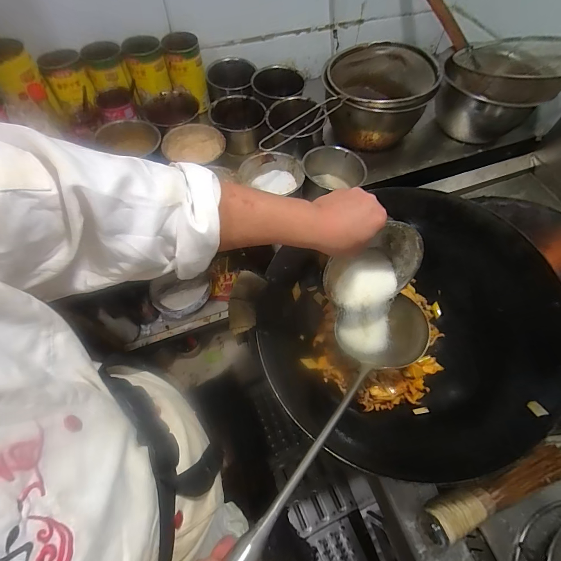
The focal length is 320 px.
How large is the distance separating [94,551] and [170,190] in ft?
0.892

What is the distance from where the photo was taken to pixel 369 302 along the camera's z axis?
517mm

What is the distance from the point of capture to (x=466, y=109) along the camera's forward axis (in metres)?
0.886

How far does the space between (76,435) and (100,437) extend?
0.061ft

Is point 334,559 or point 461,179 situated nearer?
point 461,179

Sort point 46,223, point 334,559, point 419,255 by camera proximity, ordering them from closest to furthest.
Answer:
point 46,223 → point 419,255 → point 334,559

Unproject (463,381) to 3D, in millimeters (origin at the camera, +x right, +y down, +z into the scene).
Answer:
(304, 167, 538)

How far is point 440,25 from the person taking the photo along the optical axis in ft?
3.761

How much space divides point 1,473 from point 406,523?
558 mm

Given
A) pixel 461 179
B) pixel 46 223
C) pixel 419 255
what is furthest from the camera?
pixel 461 179

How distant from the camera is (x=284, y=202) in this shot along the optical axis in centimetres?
34.8

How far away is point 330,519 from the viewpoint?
1153mm

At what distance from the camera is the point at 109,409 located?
0.936 feet

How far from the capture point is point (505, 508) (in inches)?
21.78

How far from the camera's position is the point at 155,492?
275 millimetres

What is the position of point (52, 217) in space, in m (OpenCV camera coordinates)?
(-0.175, -0.049, 0.249)

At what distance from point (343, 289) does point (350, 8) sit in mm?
1117

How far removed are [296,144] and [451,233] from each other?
46.7cm

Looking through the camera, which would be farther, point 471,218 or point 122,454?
point 471,218

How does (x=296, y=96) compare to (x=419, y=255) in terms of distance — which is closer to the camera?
(x=419, y=255)

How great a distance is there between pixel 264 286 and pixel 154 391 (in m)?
0.247

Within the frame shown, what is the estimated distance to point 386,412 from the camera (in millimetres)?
533

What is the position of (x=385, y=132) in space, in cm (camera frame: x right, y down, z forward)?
(27.1, -37.9, 83.1)
